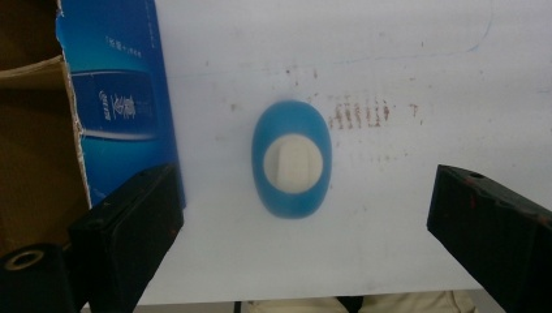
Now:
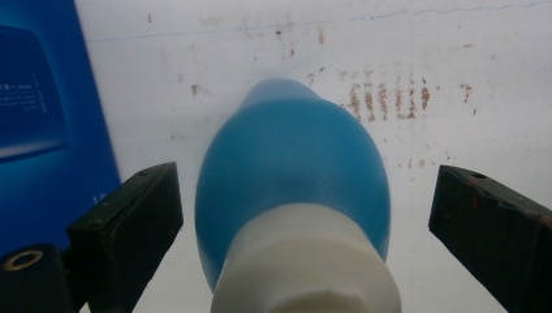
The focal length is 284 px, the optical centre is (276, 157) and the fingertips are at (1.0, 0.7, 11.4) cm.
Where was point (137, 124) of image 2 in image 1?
[194, 129]
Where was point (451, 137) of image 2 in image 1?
[406, 140]
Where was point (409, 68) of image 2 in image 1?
[374, 93]
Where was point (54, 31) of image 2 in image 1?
[155, 72]
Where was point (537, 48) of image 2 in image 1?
[458, 81]
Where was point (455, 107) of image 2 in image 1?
[407, 119]
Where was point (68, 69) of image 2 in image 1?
[160, 94]
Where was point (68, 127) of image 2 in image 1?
[159, 128]
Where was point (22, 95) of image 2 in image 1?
[143, 108]
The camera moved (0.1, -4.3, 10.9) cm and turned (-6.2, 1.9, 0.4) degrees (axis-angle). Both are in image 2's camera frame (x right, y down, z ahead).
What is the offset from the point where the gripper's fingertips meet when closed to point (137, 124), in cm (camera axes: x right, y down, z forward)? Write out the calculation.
Match in image 1: (194, 129)
Lens distortion: small
Without the rotation = (194, 129) rotated by (6.2, -1.9, -0.4) degrees = (182, 98)
Disparity in x = 182 - 137 = 45 px
Pixels from centre = 182 - 276 = -94 px
Depth = (focal length × move right - pixels from centre × move ahead) / disparity = (284 × 0.1 - (-94) × 10.9) / 45 = (28.4 - (-1024.6)) / 45 = 1053 / 45 = 23.4 cm
Right of the camera = (x - centre x) × depth / focal length = (137 - 276) × 23.4 / 284 = -11.5 cm
Down from the camera = (y - centre y) × depth / focal length = (124 - 157) × 23.4 / 284 = -2.7 cm
From the fingertips = (right, down, depth) - fingertips = (-11.5, -2.7, 23.4) - (1.0, 0.7, 11.4) = (-12.5, -3.4, 12.0) cm
Would the fingertips close on that exact spot? no
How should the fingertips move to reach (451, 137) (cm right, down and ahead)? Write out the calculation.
Match in image 1: (406, 140)
Lens distortion: small
Without the rotation = (406, 140) rotated by (6.2, -1.9, -0.4) degrees = (396, 108)
Disparity in x = 396 - 451 = -55 px
Pixels from centre = 396 - 276 = 120 px
Depth = (focal length × move right - pixels from centre × move ahead) / disparity = (284 × 0.1 - 120 × 10.9) / (-55) = (28.4 - 1308) / (-55) = -1279.6 / (-55) = 23.3 cm
Right of the camera = (x - centre x) × depth / focal length = (451 - 276) × 23.3 / 284 = 14.4 cm
Down from the camera = (y - centre y) × depth / focal length = (137 - 157) × 23.3 / 284 = -1.6 cm
From the fingertips = (right, down, depth) - fingertips = (14.4, -1.6, 23.3) - (1.0, 0.7, 11.4) = (13.4, -2.3, 11.9) cm
Would the fingertips close on that exact spot? no
